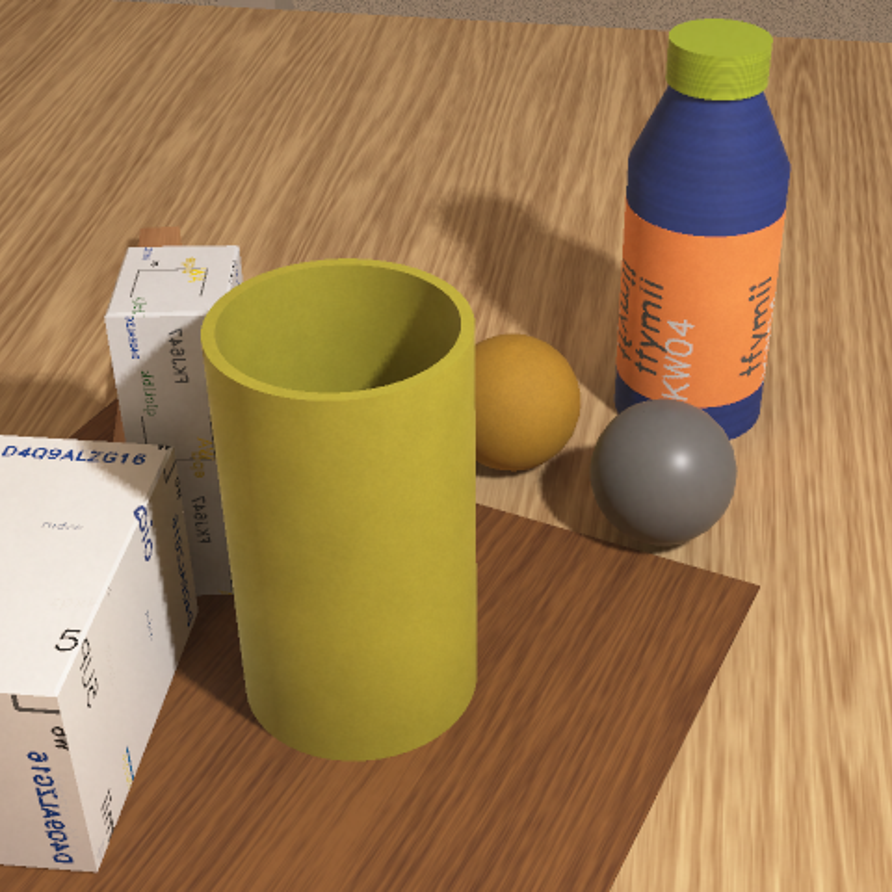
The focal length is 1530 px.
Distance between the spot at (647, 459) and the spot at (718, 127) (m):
0.10
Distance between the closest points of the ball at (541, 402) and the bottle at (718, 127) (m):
0.02
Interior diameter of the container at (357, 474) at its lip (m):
0.06
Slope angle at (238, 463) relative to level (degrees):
90
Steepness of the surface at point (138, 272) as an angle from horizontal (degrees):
0
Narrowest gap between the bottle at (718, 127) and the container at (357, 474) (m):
0.11
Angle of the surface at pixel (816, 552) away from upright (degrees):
90
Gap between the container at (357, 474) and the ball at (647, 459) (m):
0.05
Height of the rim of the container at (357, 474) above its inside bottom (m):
0.11
